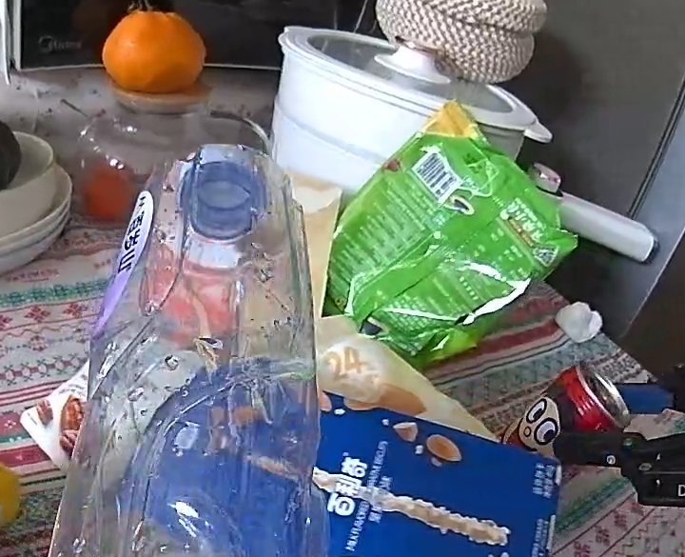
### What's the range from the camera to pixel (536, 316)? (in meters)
0.554

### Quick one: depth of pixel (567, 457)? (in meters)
0.290

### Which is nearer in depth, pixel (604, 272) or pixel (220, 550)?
pixel (220, 550)

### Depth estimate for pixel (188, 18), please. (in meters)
0.509

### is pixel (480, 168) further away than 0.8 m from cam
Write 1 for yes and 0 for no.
0

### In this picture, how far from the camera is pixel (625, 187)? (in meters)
0.633

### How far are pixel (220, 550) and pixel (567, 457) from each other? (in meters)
0.248

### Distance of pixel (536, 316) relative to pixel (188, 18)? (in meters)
0.427

